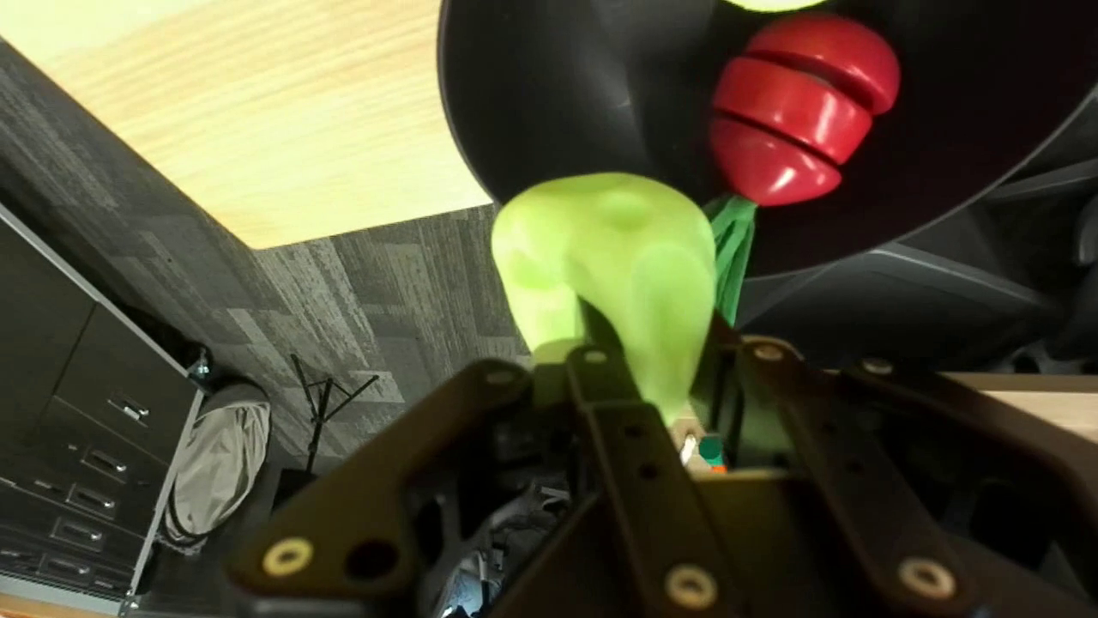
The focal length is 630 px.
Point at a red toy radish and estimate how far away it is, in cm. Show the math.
Pixel: (810, 82)
Opposite edges: (730, 61), (857, 146)
Apparent size = √((857 - 730)² + (146 - 61)²) = 153 px
Actual size ≈ 4.7 cm
Distance = focal length × actual size / apparent size = 630 × 4.7 / 153 = 19.4 cm
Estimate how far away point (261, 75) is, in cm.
24.5
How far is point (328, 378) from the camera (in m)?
2.455
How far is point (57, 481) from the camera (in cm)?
167.8
